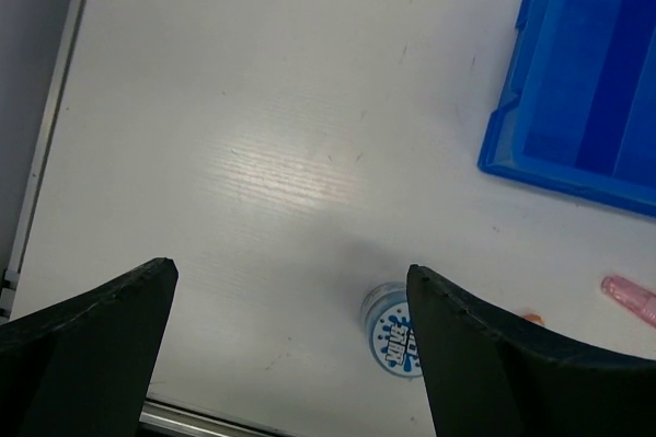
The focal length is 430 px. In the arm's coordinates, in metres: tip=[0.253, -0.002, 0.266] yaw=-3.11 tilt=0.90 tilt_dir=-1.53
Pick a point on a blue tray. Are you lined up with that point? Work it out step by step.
Blue tray: pixel (572, 128)
Where the gripper would land if lowered straight down: (304, 245)
Offset right in the picture ≈ 0.245 m
Offset up in the picture ≈ 0.107 m
Picture right, in the arm's axes = (cos(yaw), sin(yaw)) = (cos(-3.11), sin(-3.11)) = (-1.000, -0.032)
Picture up, in the arm's axes = (-sin(yaw), cos(yaw)) = (0.032, -1.000)
Move = offset right · picture right + offset up · picture up = 0.245 · (-1.000, -0.032) + 0.107 · (0.032, -1.000) = (-0.242, -0.115) m
Target = tip + move = (0.253, -0.002) + (-0.242, -0.115) = (0.011, -0.117) m
Length of the move = √((-0.242)² + (-0.115)²) = 0.268 m
Lined up (within 0.02 m)? 0.268 ≥ 0.02, so no
